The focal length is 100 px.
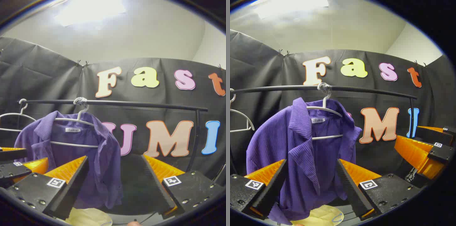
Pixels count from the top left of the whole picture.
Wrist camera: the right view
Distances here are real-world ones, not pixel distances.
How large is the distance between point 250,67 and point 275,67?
31.8 cm

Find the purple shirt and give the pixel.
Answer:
(303,157)

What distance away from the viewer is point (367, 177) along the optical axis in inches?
3.47

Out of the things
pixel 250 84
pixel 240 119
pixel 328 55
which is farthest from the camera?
pixel 328 55

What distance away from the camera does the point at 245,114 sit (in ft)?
1.23

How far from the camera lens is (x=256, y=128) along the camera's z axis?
1.471 feet

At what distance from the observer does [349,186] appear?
0.07 m

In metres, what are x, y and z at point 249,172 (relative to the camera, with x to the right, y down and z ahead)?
(-0.138, 0.114, 0.080)

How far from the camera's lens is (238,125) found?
0.32m

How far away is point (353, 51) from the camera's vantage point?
81.5 cm

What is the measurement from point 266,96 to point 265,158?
66.7 centimetres

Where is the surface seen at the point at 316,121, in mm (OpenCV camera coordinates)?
(-74, 27, 278)

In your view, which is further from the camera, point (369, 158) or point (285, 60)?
point (285, 60)

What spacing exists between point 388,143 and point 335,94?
579 mm

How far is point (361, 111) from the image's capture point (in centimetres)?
68.7

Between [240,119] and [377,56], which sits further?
[377,56]

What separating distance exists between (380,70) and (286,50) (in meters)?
1.11

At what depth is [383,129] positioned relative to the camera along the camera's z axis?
667 mm
